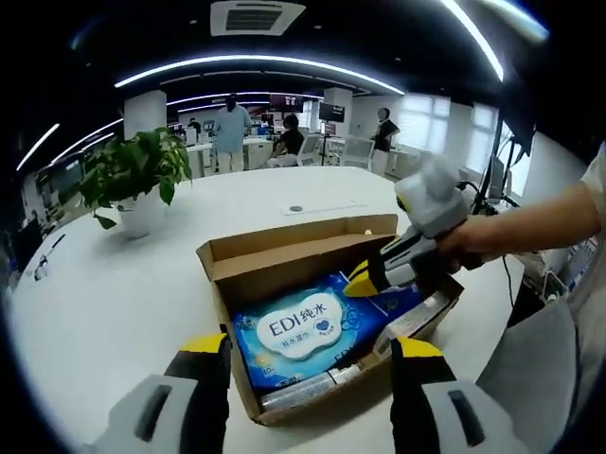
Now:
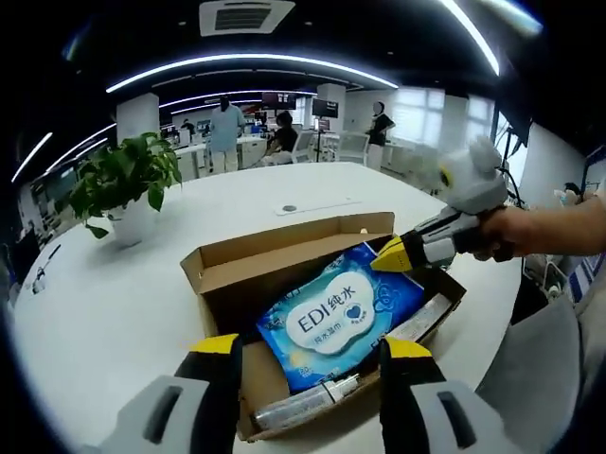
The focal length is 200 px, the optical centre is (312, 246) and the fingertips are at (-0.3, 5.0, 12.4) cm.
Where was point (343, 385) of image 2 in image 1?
[347, 373]
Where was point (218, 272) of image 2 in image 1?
[227, 265]
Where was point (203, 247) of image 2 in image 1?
[212, 241]
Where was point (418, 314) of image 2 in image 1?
[417, 308]
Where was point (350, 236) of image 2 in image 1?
[356, 236]
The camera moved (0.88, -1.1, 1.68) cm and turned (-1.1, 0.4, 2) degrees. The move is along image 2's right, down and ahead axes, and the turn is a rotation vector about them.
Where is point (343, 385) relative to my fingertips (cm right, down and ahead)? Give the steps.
Same point in image 1: (347, 373)
Lens distortion: too large to triangulate
Depth ~ 16.9 cm
Right of the camera ~ 3.2 cm
Down from the camera ~ 14.4 cm
Offset = (right, down, depth) - fingertips = (3.2, 14.4, 16.9) - (-0.3, 5.0, 12.4) = (3.5, 9.4, 4.5) cm
Would the fingertips close on that exact spot? no
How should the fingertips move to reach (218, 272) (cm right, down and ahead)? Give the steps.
Same point in image 1: (227, 265)
Lens distortion: small
With the camera's turn undone = (227, 265) rotated by (1.1, -0.4, -2) degrees = (226, 264)
Parallax in x = 226 - 218 = 8 px, too small to triangulate
Depth ~ 26.5 cm
Right of the camera ~ -13.6 cm
Down from the camera ~ 3.8 cm
Offset = (right, down, depth) - fingertips = (-13.6, 3.8, 26.5) - (-0.3, 5.0, 12.4) = (-13.3, -1.2, 14.1) cm
Would the fingertips close on that exact spot? no
